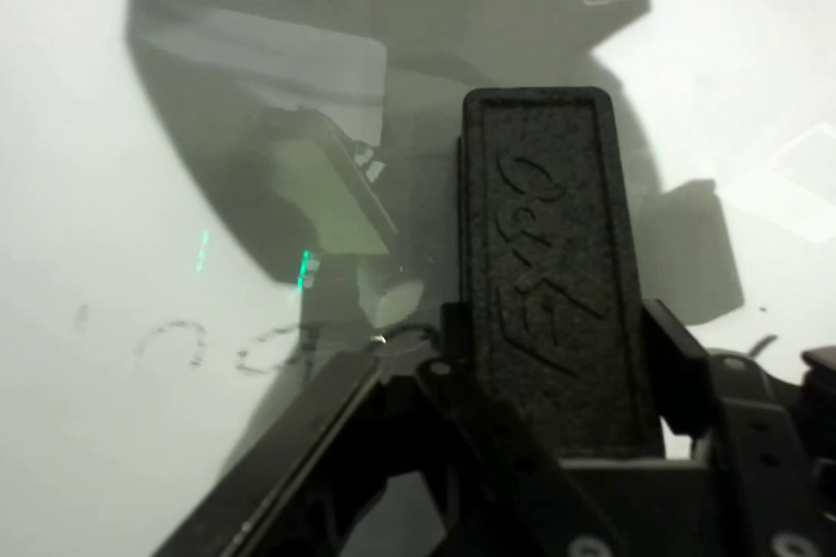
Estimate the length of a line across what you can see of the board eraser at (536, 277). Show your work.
Real size ~ 4.9 cm
Edge pixels: (461, 288), (634, 263)
Apparent size = sqrt((634 - 461)**2 + (288 - 263)**2) = 175 px
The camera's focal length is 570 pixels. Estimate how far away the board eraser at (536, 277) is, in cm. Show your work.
Distance = focal length * real size / apparent size = 570 * 4.9 / 175 = 16.0 cm
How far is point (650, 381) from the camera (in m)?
0.153
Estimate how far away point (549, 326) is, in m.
0.149
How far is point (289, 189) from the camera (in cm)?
19.8
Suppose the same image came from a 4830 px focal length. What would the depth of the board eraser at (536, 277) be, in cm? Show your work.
Distance = focal length * real size / apparent size = 4830 * 4.9 / 175 = 135.2 cm
